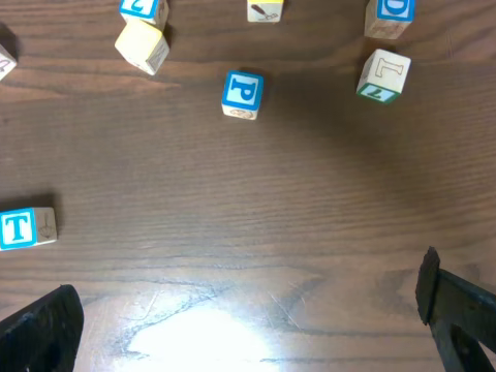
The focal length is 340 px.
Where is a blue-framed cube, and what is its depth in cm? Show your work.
Pixel: (243, 87)
Edge pixels: (238, 117), (247, 73)
Apparent span = √((247 - 238)² + (117 - 73)²) = 45 px
Actual span ≈ 3.6 cm
Distance from the camera = focal length × actual span / apparent span = 340 × 3.6 / 45 = 27.2 cm
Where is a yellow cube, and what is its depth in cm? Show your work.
Pixel: (142, 45)
Edge pixels: (132, 64), (153, 26)
Apparent span = √((153 - 132)² + (64 - 26)²) = 43 px
Actual span ≈ 3.6 cm
Distance from the camera = focal length × actual span / apparent span = 340 × 3.6 / 43 = 28.5 cm
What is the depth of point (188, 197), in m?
0.298
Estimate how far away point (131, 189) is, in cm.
29.8
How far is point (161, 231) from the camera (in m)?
0.295
